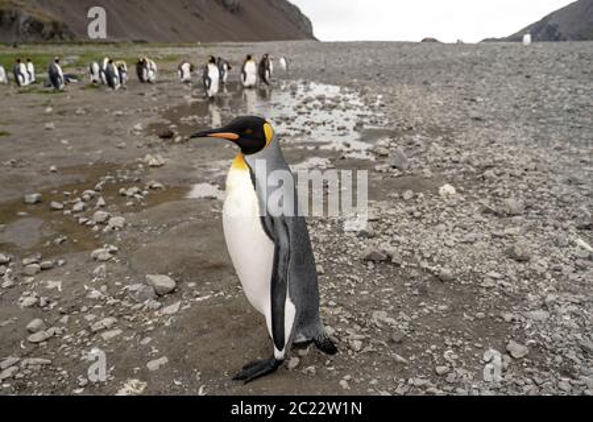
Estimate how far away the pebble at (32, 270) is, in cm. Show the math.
Opposite edges: (22, 271), (40, 267)
True size: about 16.5 cm
Size in pixels = sqrt((40 - 22)^2 + (271 - 267)^2) = 18 px
Focal length: about 490 px
Depth = focal length * true size / size in pixels = 490 * 16.5 / 18 = 449.2 cm
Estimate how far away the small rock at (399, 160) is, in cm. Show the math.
Opposite edges: (399, 148), (399, 170)
True size: about 31.3 cm
Size in pixels = 170 - 148 = 22 px
Depth = focal length * true size / size in pixels = 490 * 31.3 / 22 = 697.1 cm
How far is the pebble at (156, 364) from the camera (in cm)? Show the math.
Opposite edges: (146, 367), (168, 359)
True size: about 14.4 cm
Size in pixels = sqrt((168 - 146)^2 + (367 - 359)^2) = 23 px
Depth = focal length * true size / size in pixels = 490 * 14.4 / 23 = 306.8 cm
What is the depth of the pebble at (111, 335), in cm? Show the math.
Opposite edges: (101, 339), (121, 329)
True size: about 15.2 cm
Size in pixels = sqrt((121 - 101)^2 + (339 - 329)^2) = 22 px
Depth = focal length * true size / size in pixels = 490 * 15.2 / 22 = 338.5 cm
